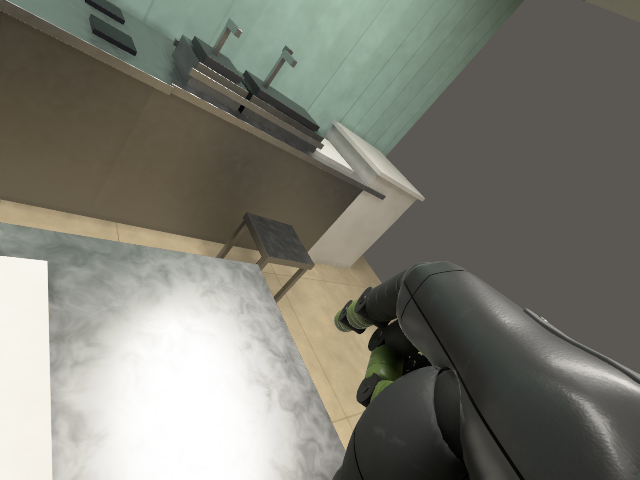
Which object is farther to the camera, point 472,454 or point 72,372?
point 72,372

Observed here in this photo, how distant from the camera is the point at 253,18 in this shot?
244.8 centimetres

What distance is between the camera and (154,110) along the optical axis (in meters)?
1.802

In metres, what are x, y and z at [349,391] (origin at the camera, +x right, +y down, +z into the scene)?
(0.204, 1.047, 2.456)

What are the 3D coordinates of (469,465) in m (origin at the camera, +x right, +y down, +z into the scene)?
(0.032, 0.048, 0.076)

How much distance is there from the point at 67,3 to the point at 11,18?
35.4cm

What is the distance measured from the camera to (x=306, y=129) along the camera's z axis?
2.422 metres

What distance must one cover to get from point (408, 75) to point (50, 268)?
3.469m

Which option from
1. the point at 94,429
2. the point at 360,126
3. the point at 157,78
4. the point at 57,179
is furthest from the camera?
the point at 360,126

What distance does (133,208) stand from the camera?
2.158 metres

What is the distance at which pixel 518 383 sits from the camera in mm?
73

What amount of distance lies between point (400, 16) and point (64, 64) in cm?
251.6

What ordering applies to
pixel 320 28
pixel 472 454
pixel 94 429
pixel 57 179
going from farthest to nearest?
pixel 320 28, pixel 57 179, pixel 94 429, pixel 472 454

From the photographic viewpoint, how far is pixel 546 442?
0.207 feet

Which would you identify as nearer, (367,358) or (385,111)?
(367,358)

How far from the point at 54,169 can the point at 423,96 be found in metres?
3.294

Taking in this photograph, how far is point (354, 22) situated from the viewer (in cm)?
279.6

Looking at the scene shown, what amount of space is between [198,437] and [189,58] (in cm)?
188.4

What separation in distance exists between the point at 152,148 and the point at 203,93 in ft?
1.343

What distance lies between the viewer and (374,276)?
4.320m

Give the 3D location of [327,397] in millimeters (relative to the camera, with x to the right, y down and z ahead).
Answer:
(48, 1007, 2272)

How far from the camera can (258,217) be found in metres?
2.383

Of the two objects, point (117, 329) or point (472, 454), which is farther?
point (117, 329)
